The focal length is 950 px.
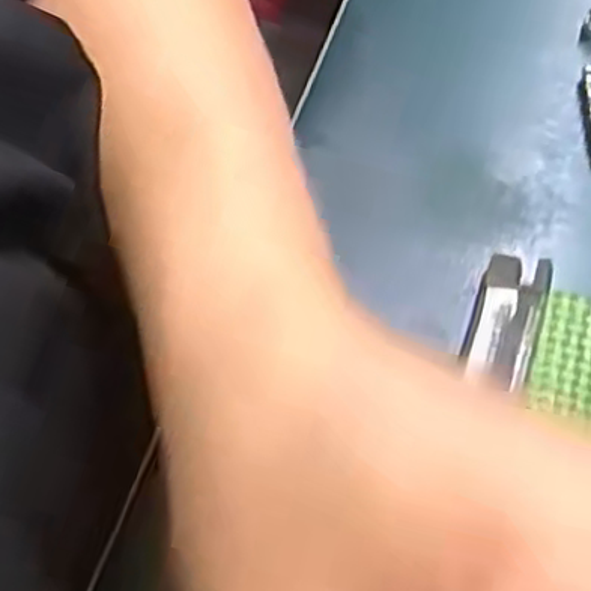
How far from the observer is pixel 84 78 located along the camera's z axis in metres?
0.221

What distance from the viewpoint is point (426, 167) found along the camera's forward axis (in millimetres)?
338

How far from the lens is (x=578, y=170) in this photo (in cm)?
33.5

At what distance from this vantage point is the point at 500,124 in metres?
0.343

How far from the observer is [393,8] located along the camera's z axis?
37.8 centimetres

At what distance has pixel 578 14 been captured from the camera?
1.205 ft

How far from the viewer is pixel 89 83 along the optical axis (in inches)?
8.77
